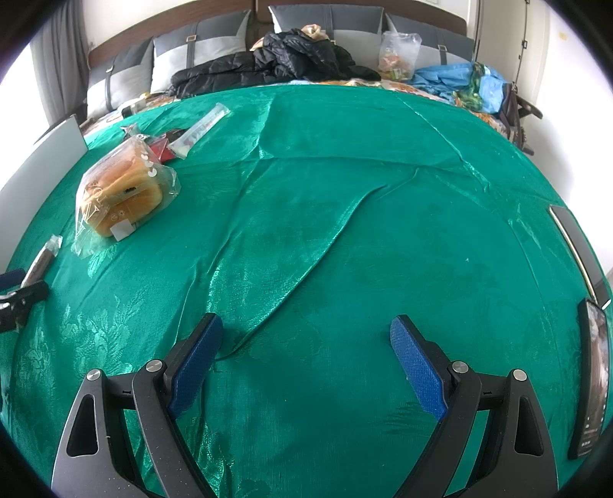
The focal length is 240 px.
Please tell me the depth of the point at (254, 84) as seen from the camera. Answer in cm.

69.7 centimeters

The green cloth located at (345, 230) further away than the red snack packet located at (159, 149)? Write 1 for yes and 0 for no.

0

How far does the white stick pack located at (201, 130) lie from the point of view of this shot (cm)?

26.2 centimeters

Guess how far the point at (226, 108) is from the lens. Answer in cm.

30.6 centimeters

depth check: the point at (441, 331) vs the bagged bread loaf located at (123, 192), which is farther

the bagged bread loaf located at (123, 192)

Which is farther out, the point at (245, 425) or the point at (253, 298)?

the point at (253, 298)

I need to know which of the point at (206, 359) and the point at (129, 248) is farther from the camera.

the point at (129, 248)

